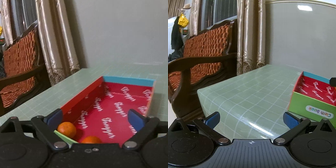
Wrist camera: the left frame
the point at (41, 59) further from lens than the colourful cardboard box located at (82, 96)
yes

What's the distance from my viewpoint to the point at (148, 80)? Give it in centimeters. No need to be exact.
Roughly 29 cm from the viewpoint.

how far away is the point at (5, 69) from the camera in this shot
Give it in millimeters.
Looks like 1793 mm.

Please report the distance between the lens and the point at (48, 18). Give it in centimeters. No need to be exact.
I'd estimate 62 cm.

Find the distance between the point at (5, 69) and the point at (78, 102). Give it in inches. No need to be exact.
approx 82 in

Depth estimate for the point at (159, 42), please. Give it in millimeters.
The depth is 422 mm.

